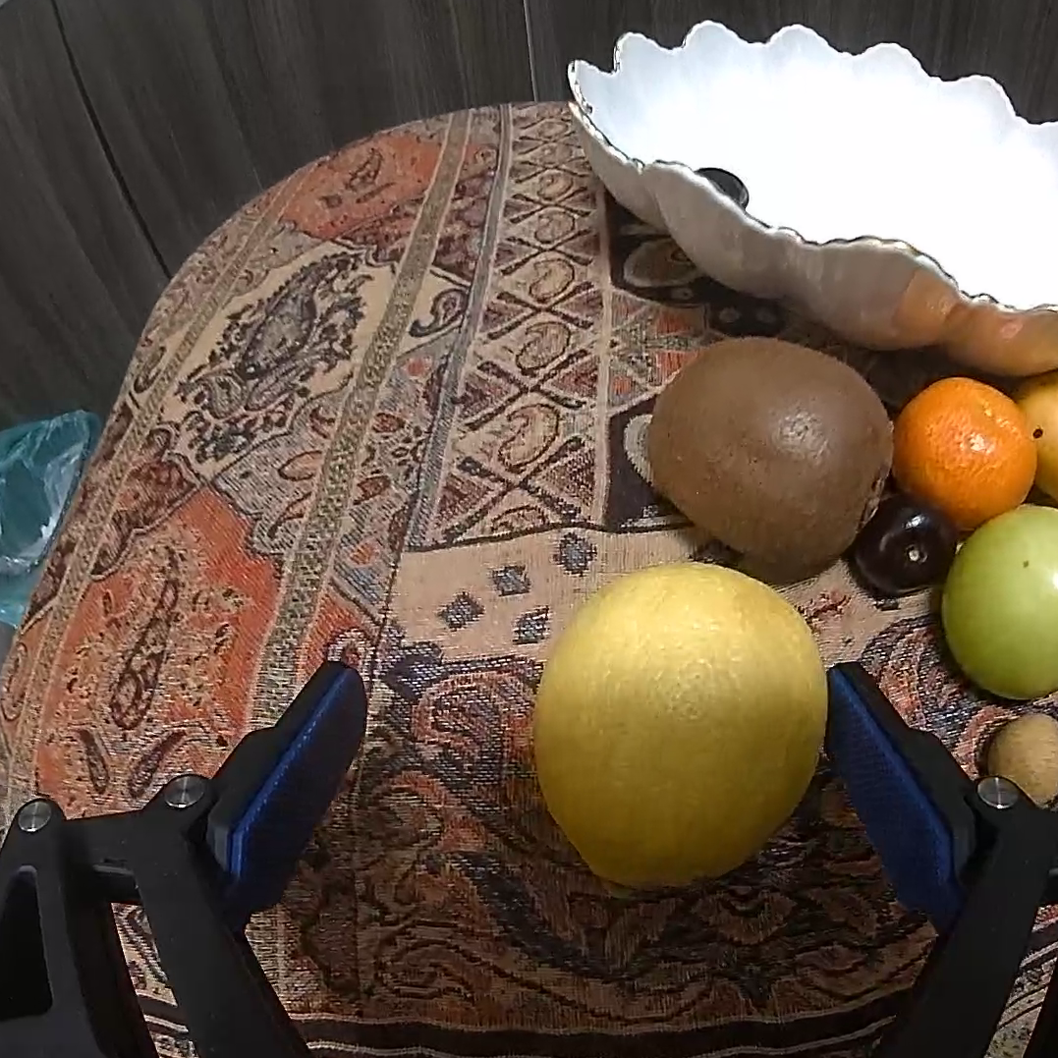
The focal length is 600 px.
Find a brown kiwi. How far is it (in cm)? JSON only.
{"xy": [770, 454], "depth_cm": 12.8}
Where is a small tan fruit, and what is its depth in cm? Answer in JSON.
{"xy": [1028, 755], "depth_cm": 10.3}
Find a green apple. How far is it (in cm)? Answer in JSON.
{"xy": [1030, 601], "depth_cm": 10.7}
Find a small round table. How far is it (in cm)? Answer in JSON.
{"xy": [254, 385], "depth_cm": 20.1}
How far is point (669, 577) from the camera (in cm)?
10.6
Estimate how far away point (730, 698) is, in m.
0.090
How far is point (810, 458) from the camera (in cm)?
12.6
